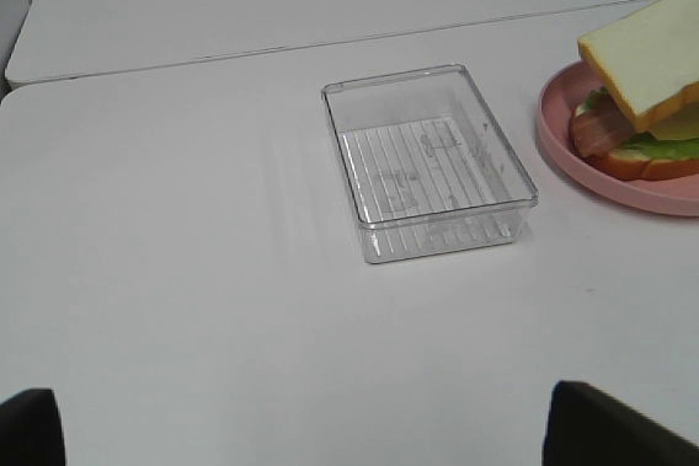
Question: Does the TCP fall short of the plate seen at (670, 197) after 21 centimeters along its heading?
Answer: yes

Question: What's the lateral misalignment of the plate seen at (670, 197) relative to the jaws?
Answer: For the plate seen at (670, 197): 28.2 centimeters right.

